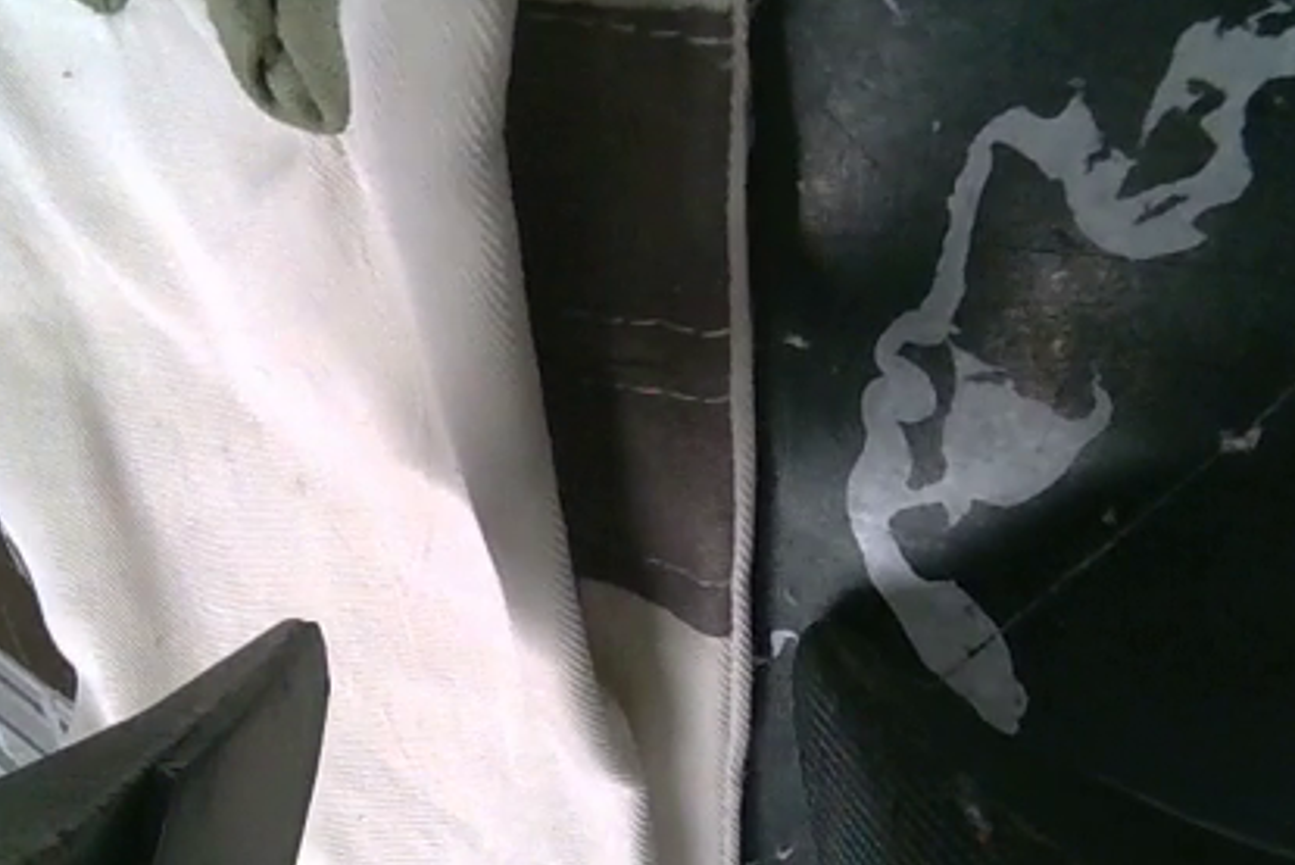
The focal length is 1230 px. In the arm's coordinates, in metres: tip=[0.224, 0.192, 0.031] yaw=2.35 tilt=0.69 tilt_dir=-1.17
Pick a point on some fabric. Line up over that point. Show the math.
Fabric: pixel (229, 338)
Going straight down, the gripper lands at: (565, 643)
Offset right in the picture ≈ -0.059 m
Offset up in the picture ≈ 0.022 m
Picture right, in the arm's axes = (cos(yaw), sin(yaw)) = (cos(2.35), sin(2.35)) = (-0.703, 0.711)
Picture up, in the arm's axes = (-sin(yaw), cos(yaw)) = (-0.711, -0.703)
Move = offset right · picture right + offset up · picture up = -0.059 · (-0.703, 0.711) + 0.022 · (-0.711, -0.703) = (0.026, -0.057) m
Goal = tip + move = (0.224, 0.192) + (0.026, -0.057) = (0.250, 0.135) m
Length of the move = √(0.026² + (-0.057)²) = 0.063 m
Lined up already (within 0.02 m)? 0.063 ≥ 0.02, so no
